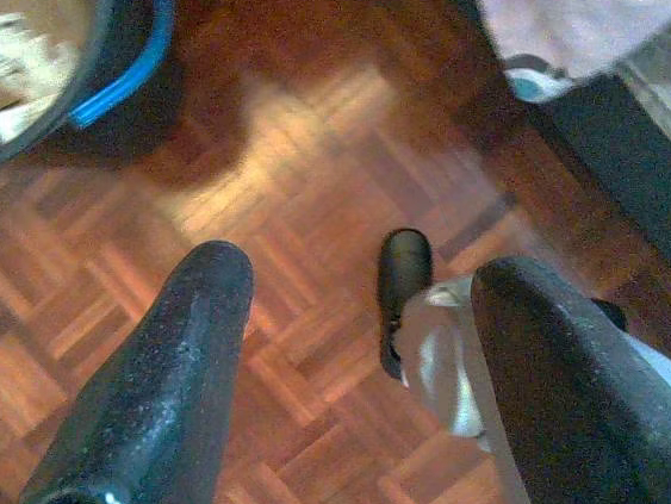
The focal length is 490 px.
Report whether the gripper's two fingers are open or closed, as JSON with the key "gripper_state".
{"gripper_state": "open"}

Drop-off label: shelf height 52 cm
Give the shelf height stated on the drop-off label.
52 cm

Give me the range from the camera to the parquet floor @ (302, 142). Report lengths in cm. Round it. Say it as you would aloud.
sixty-four centimetres

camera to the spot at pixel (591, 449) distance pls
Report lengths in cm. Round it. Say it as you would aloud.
six centimetres

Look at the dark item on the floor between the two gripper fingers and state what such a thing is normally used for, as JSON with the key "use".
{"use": "worn on the foot to protect it while walking"}

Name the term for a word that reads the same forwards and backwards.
Palindrome

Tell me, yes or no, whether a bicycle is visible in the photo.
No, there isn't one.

